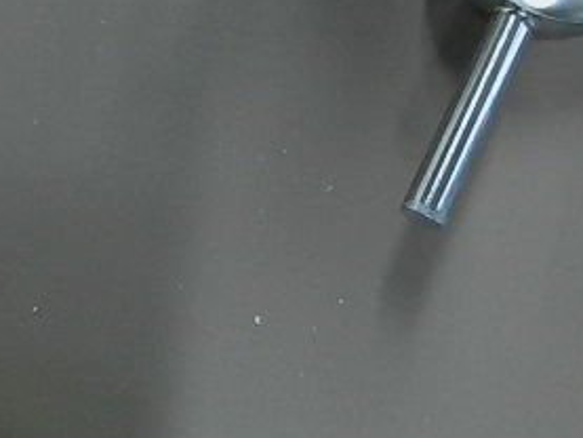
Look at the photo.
depth reading for the spot at x=125, y=323: 17in
3D distance between the spot at x=453, y=384 and the spot at x=213, y=407: 4in
line length the spot at x=118, y=11 to the spot at x=15, y=78: 2in
the spot at x=405, y=329 camera distance: 17in
the spot at x=453, y=384 range from camera: 17in
the spot at x=125, y=323 to the spot at x=270, y=260 dist: 3in
